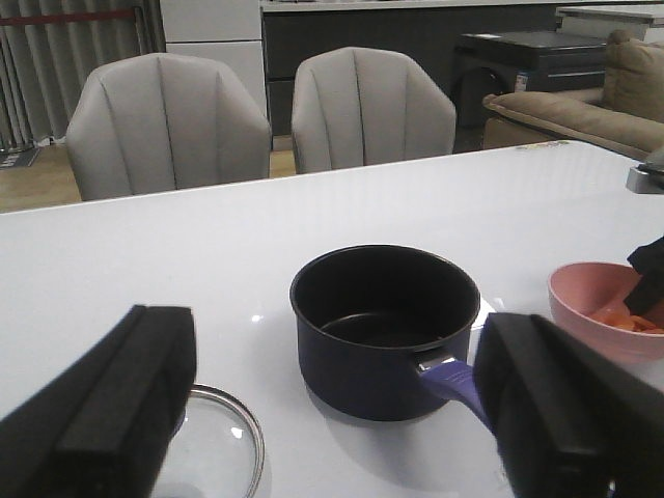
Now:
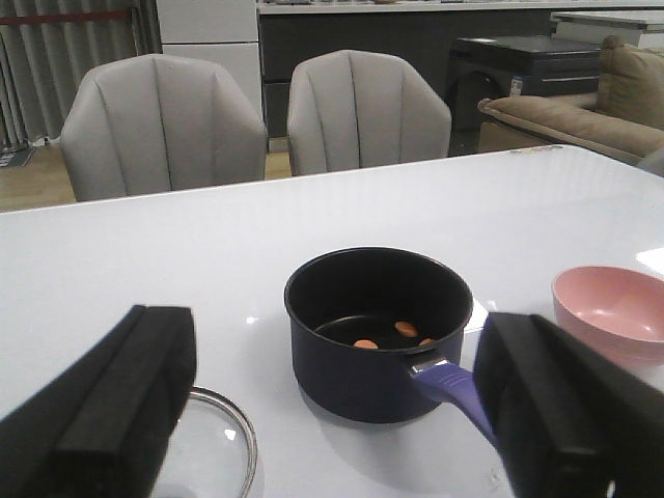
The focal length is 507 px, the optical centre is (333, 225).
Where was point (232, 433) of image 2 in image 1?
[239, 431]
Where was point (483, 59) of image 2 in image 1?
[488, 55]
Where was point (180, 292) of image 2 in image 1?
[185, 290]
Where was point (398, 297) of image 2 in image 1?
[405, 294]
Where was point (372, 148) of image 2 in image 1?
[377, 146]
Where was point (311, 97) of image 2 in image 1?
[315, 94]
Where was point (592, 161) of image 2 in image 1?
[599, 156]
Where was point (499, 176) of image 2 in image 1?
[505, 173]
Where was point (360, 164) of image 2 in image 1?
[364, 161]
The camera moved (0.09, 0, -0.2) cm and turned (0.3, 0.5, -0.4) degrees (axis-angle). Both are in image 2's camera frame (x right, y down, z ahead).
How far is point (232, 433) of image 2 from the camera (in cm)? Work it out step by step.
Match in image 1: (239, 431)
Lens distortion: small
Without the rotation = (239, 431) rotated by (-0.3, -0.5, 0.4) degrees = (233, 434)
Parallax in x = 233 - 232 = 1 px, too small to triangulate
Depth ≈ 42.3 cm
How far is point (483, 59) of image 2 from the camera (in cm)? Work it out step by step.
Match in image 1: (488, 55)
Lens distortion: small
Without the rotation = (488, 55) rotated by (-0.3, -0.5, 0.4) degrees = (484, 59)
Parallax in x = 484 - 483 = 1 px, too small to triangulate
Depth ≈ 222.8 cm
